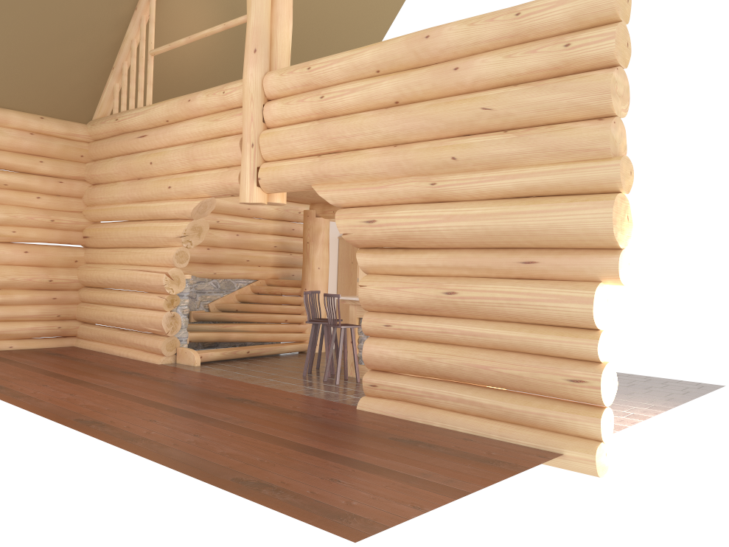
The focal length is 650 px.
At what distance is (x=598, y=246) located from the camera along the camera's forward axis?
6195mm

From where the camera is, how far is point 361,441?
20.8ft

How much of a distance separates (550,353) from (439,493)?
2.14 meters

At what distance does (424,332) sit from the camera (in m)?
7.34

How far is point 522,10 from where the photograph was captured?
670 centimetres

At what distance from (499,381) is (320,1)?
1045cm

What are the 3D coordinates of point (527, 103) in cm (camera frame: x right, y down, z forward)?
(163, -171, 658)

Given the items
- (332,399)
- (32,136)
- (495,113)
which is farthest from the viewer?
(32,136)

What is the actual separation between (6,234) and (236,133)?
16.9ft

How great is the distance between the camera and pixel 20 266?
12.1 meters

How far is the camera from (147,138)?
450 inches

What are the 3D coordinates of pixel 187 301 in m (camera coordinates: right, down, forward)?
(-3.06, 0.48, 11.28)

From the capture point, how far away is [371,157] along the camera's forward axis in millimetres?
7931

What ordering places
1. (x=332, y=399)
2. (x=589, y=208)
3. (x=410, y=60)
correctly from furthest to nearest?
(x=332, y=399) → (x=410, y=60) → (x=589, y=208)

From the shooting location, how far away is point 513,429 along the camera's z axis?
21.5ft

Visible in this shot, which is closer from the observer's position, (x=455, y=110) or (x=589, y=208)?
(x=589, y=208)

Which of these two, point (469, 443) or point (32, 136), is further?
point (32, 136)

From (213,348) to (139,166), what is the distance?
3931 mm

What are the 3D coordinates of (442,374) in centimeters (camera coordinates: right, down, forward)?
(86, 111, 718)

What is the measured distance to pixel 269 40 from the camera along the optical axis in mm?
9517

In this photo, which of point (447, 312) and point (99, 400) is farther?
point (99, 400)

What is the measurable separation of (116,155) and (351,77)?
606 cm

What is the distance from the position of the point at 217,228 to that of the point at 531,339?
8.32m
